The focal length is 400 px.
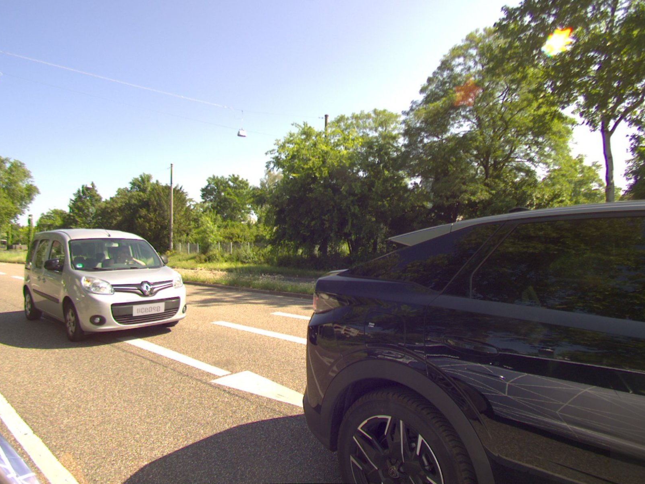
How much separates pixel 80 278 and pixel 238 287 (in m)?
7.22

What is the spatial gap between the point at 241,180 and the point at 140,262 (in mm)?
56855

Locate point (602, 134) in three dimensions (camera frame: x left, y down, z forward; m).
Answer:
(-10.73, -4.00, 15.68)

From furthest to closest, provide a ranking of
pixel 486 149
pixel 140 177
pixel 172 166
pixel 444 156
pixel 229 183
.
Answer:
1. pixel 229 183
2. pixel 140 177
3. pixel 172 166
4. pixel 486 149
5. pixel 444 156

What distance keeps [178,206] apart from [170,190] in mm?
2538

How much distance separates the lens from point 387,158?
74.9 feet

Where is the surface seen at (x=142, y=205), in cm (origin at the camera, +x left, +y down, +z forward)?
(2337, -458, 5169)

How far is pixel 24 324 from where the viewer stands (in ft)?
24.7

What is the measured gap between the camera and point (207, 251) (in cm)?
4148

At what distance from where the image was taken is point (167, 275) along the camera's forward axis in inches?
274

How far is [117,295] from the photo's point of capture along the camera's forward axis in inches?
236

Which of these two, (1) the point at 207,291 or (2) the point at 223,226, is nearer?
(1) the point at 207,291

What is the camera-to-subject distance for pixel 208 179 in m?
63.4

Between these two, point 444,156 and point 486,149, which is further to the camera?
point 486,149

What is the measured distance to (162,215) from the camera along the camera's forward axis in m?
48.5

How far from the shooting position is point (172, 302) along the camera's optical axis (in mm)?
6573

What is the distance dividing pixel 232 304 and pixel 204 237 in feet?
107

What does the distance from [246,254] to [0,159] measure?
7049 centimetres

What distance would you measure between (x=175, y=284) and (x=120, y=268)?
920 millimetres

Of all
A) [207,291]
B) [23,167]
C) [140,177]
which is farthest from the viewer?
[23,167]

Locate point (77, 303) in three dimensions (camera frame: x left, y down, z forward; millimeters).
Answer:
(3675, 901, 5942)

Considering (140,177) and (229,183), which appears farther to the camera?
(229,183)

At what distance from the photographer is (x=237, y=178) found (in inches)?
2428
